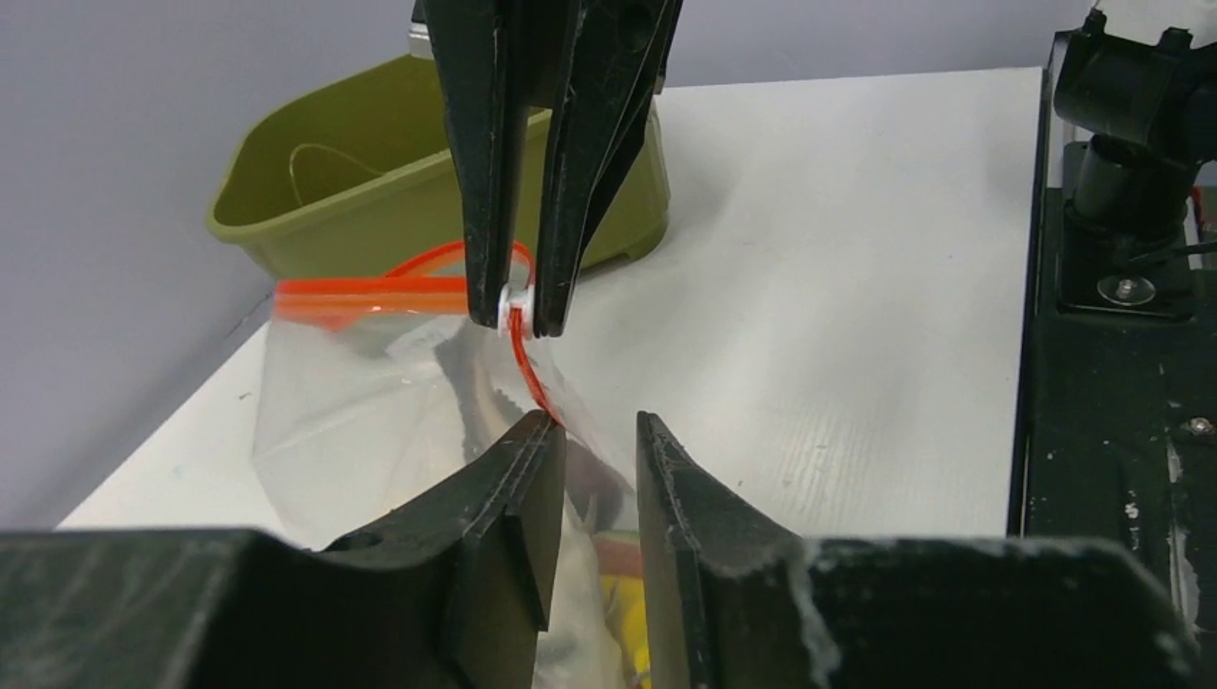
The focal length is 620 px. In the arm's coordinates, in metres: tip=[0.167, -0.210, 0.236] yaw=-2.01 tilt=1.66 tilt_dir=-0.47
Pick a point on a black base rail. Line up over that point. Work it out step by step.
Black base rail: at (1121, 361)
Going straight down, the gripper lands: below the picture
Offset right in the picture ≈ 0.258 m
Offset up in the picture ≈ 0.168 m
Picture right, in the arm's axes = (cos(yaw), sin(yaw)) = (cos(-2.01), sin(-2.01)) = (-0.425, -0.905)
Picture up, in the arm's axes = (-sin(yaw), cos(yaw)) = (0.905, -0.425)
Move = offset right × picture right + offset up × picture up = 0.258 × (-0.425, -0.905) + 0.168 × (0.905, -0.425) = (0.042, -0.305) m
New position = tip + move = (0.167, -0.210) + (0.042, -0.305) = (0.209, -0.515) m
Distance to move = √(0.042² + (-0.305)²) = 0.308 m
Lined up to begin with (within 0.02 m)? 0.308 ≥ 0.02, so no
